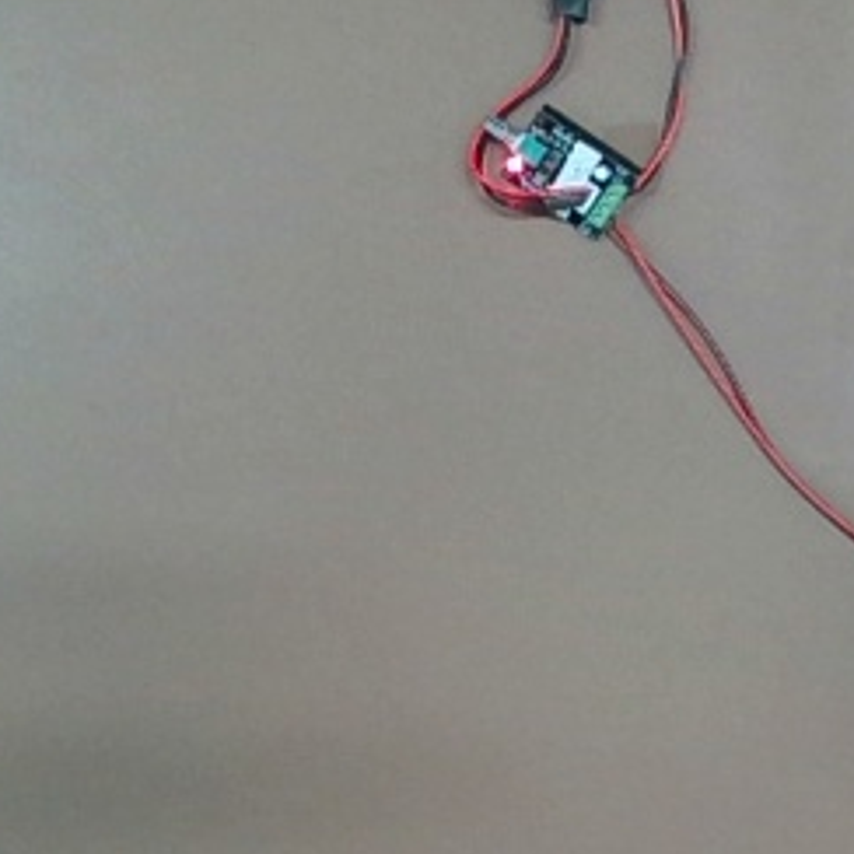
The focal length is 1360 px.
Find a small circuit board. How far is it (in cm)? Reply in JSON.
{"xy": [561, 159], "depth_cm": 55.6}
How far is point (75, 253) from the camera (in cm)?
57.1
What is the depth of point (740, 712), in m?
0.61
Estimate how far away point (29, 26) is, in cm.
55.7
